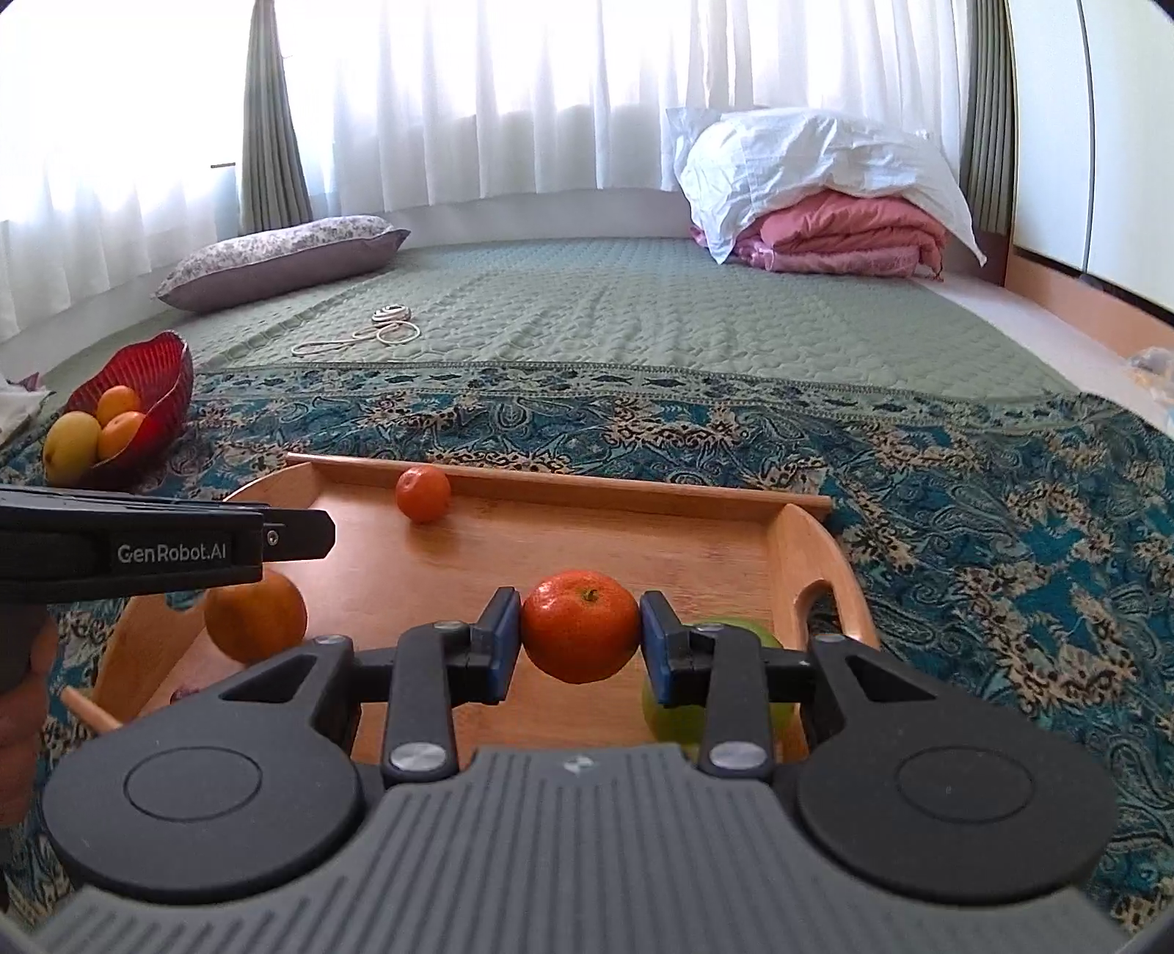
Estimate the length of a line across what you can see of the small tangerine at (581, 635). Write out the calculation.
Real size ≈ 2.9 cm
Edges: (581, 570), (581, 684)
Apparent size = 684 − 570 = 114 px
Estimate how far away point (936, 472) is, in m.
0.363
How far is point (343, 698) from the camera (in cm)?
7.5
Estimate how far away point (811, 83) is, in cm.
117.4
